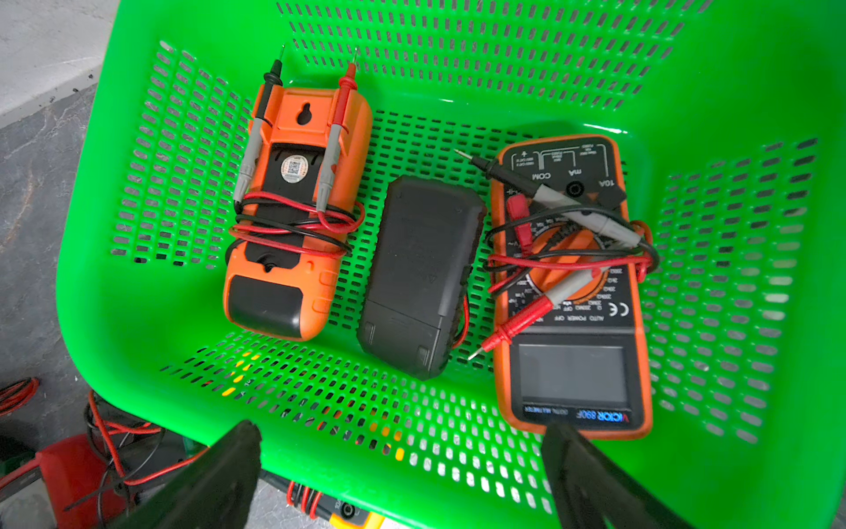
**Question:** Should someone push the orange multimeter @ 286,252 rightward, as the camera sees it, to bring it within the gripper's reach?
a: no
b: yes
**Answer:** b

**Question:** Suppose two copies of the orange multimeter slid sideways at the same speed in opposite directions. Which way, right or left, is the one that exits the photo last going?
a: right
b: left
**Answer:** a

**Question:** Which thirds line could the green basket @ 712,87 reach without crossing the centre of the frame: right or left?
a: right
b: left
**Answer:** a

